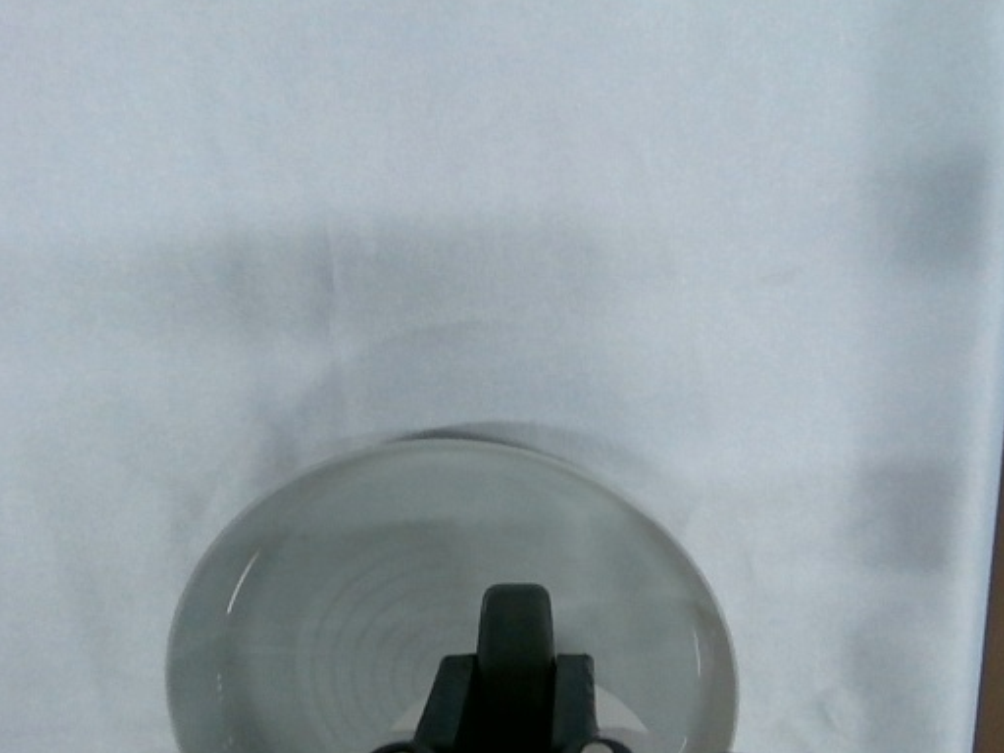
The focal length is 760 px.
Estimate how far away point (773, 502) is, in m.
0.24
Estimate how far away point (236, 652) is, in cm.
24.4
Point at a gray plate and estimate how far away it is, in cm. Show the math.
Location: (326, 595)
Edge pixels: (175, 619), (712, 599)
Size in pixels = √((712 − 175)² + (619 − 599)²) = 537 px
Physical size ≈ 16.8 cm
Depth = focal length × physical size ÷ size in pixels = 760 × 16.8 ÷ 537 = 23.8 cm
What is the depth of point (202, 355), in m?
0.23
